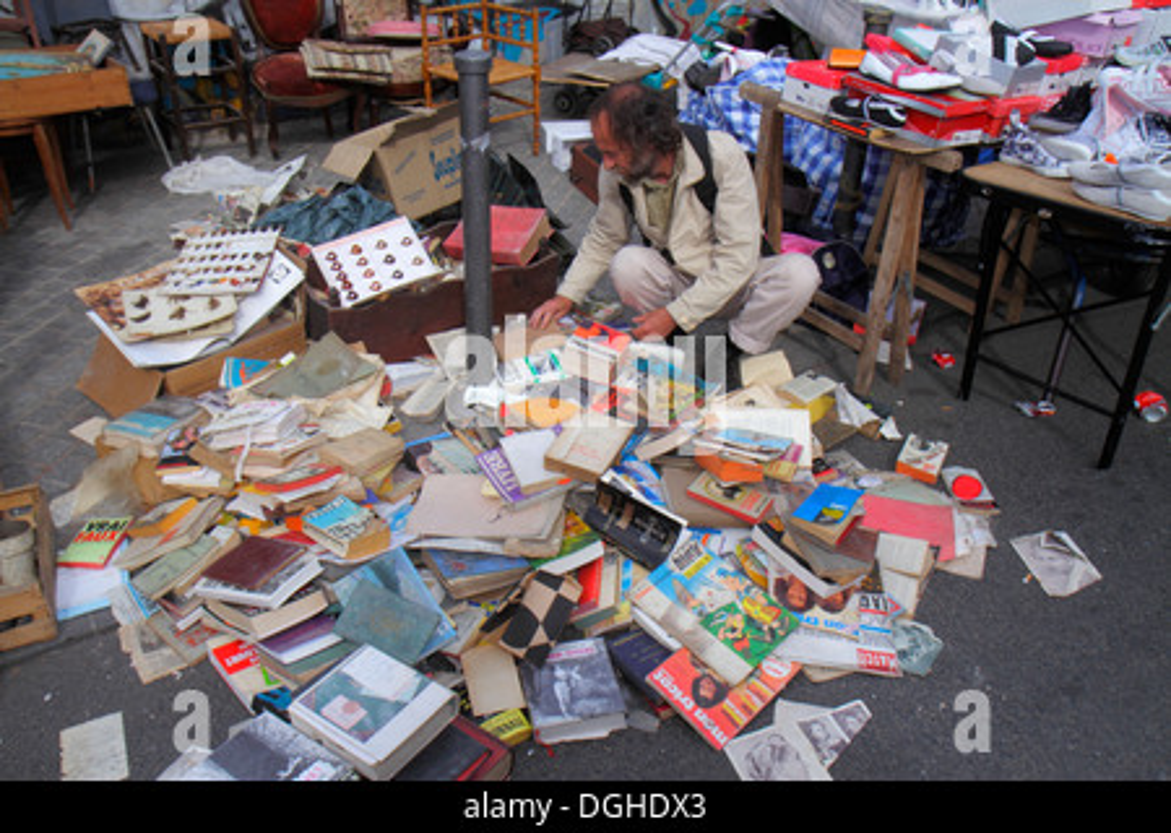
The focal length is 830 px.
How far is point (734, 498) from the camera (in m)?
2.779
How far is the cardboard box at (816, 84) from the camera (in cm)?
377.1
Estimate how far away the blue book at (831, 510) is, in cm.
264.1
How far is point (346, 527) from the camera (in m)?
2.623
